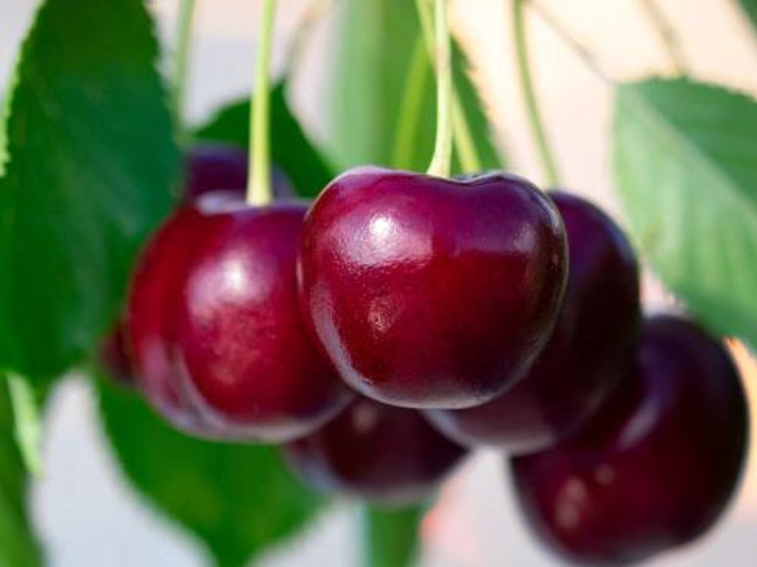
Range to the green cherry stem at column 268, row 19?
22.3 cm
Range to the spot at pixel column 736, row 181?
25.1 cm
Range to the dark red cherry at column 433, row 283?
18.6 cm
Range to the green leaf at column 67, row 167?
22.6 cm
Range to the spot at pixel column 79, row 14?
22.9 cm
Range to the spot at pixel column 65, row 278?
22.7 cm
